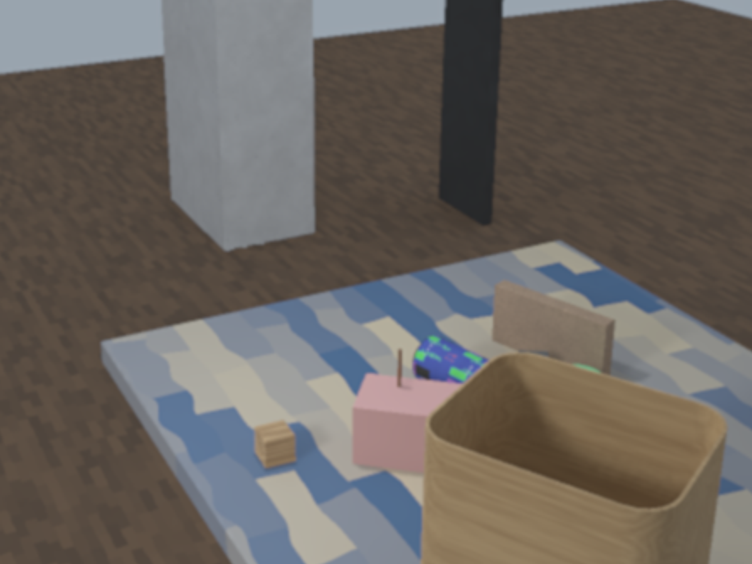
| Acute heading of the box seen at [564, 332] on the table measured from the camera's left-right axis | 42° |
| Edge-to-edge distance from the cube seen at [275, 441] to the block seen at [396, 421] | 0.06 meters |
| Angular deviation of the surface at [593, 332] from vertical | 1° |
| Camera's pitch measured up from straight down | 65° |
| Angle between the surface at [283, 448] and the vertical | 1° |
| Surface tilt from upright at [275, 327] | 90° |
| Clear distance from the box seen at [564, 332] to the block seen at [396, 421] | 0.19 meters |
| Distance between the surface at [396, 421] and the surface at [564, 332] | 0.28 meters |
